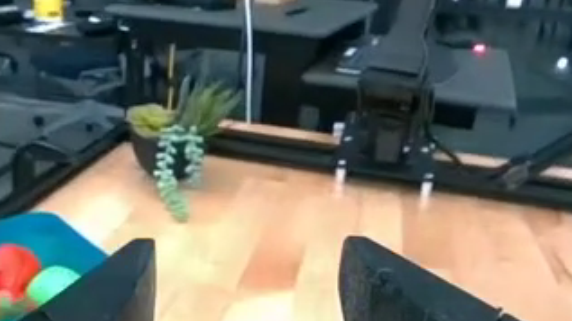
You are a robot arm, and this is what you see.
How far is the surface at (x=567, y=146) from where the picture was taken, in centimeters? 74.5 cm
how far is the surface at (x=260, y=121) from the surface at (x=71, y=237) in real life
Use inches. 28.2 in
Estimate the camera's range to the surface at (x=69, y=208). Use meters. 0.598 m
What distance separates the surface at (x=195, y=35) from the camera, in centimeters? 112.1 cm
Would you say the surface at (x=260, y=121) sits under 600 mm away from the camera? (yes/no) no
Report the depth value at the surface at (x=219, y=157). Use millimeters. 797 mm
